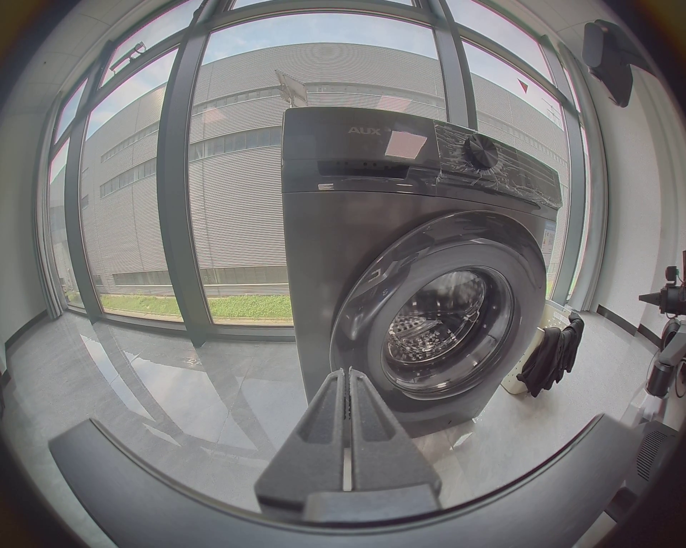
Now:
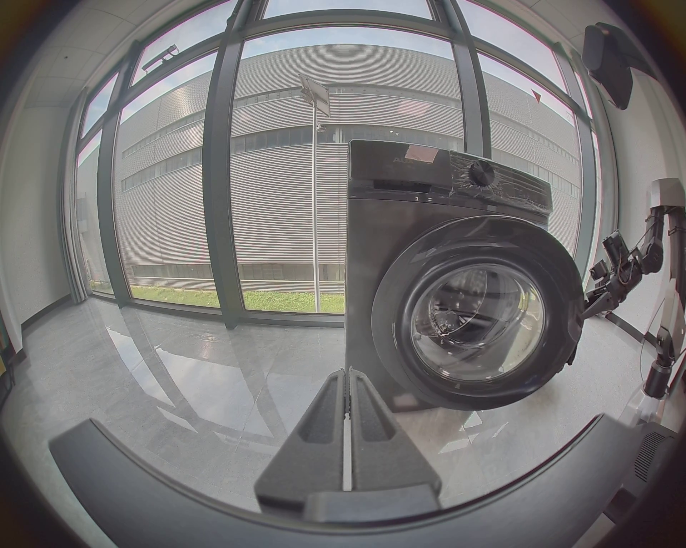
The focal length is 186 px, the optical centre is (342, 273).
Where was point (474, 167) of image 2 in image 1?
[470, 142]
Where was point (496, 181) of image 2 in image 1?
[499, 164]
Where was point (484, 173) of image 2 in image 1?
[484, 151]
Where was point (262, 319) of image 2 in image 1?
[232, 334]
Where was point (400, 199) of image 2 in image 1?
[363, 189]
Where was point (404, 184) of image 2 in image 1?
[369, 166]
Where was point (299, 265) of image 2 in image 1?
[268, 274]
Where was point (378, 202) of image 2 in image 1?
[330, 195]
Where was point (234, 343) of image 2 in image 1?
[204, 361]
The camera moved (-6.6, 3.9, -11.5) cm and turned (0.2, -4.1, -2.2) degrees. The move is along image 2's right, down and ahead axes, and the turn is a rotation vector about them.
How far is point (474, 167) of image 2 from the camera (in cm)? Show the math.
Match in image 1: (470, 142)
Lens distortion: too large to triangulate
Estimated depth ≈ 30.8 cm
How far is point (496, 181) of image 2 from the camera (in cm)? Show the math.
Match in image 1: (499, 164)
Lens distortion: too large to triangulate
Estimated depth ≈ 31.5 cm
